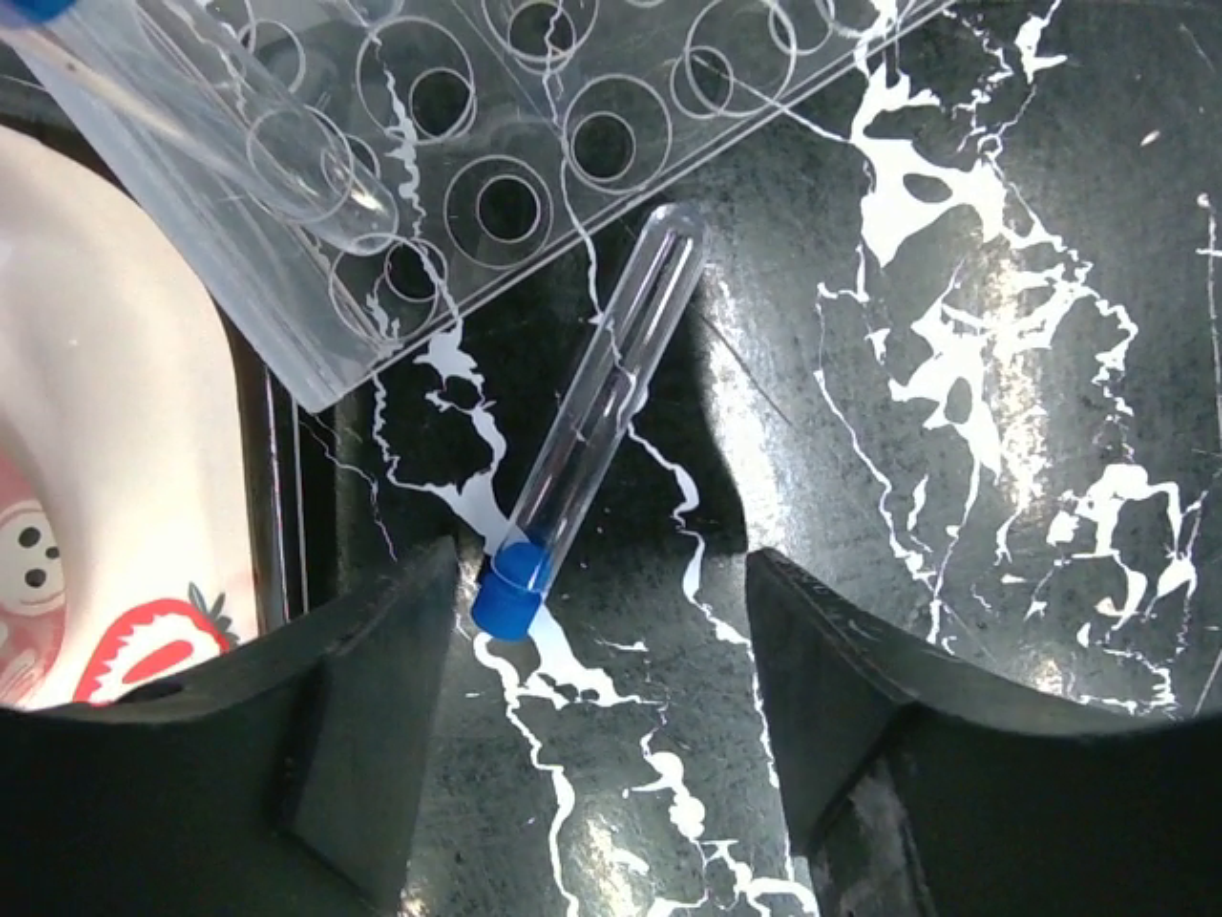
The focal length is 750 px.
How much jaw opening does the blue cap @ <506, 606> require? [inches] Leave out the unit. 0.5
Quick check: width of the blue-capped tube @ <608, 390>? [inches] Leave out the unit. 0.5
What's your best estimate of how long the blue cap @ <506, 606> is? [inches] Leave out the unit. 0.8
